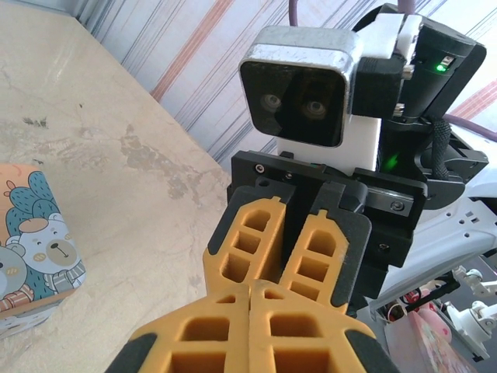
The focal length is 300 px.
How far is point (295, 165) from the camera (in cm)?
15.1
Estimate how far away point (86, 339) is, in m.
0.285
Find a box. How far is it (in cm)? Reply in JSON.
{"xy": [42, 268], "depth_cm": 22.8}
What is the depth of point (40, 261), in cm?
23.1
